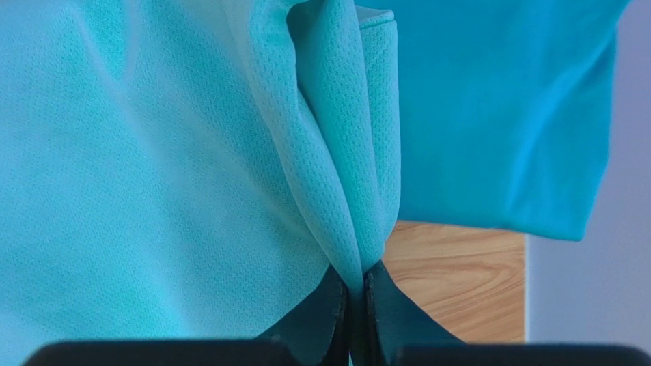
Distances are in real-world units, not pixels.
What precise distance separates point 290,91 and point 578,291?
411mm

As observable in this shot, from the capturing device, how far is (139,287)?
182mm

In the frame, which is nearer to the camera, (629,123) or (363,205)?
(363,205)

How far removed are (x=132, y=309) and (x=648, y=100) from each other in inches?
16.55

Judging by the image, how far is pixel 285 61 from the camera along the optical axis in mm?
117

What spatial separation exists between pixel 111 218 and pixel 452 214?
17.7 centimetres

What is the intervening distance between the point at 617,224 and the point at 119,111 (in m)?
0.413

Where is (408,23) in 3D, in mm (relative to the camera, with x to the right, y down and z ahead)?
(42, -80, 223)

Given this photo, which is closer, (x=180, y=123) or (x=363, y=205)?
(x=363, y=205)

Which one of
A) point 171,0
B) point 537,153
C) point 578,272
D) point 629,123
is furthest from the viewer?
point 578,272

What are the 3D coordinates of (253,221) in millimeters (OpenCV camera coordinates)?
(-27, 15, 169)

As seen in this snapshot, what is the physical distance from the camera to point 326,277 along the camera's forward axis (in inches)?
4.52

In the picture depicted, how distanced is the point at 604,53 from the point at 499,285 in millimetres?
210

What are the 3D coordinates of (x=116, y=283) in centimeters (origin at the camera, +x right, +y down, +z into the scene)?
(-8.4, 4.1, 18.3)

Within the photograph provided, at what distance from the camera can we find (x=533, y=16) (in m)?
0.240

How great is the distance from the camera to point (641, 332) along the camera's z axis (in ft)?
1.194

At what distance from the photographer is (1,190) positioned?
180mm

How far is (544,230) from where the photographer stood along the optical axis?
10.57 inches

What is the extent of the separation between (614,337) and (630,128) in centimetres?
19.4

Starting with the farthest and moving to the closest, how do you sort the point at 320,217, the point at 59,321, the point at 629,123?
the point at 629,123 → the point at 59,321 → the point at 320,217

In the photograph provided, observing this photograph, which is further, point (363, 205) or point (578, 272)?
point (578, 272)

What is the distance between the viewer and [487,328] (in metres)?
0.376

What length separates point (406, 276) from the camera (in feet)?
1.085
